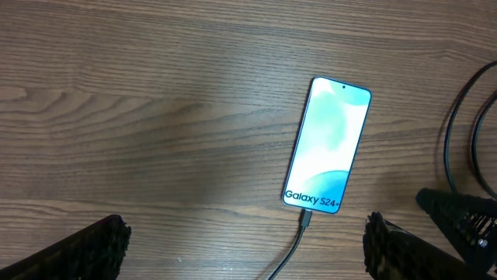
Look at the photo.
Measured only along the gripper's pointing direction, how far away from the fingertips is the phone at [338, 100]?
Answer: 219 millimeters
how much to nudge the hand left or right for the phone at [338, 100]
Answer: right: 106 millimeters
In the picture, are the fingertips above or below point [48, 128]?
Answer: below
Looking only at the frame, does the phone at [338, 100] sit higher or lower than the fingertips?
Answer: higher
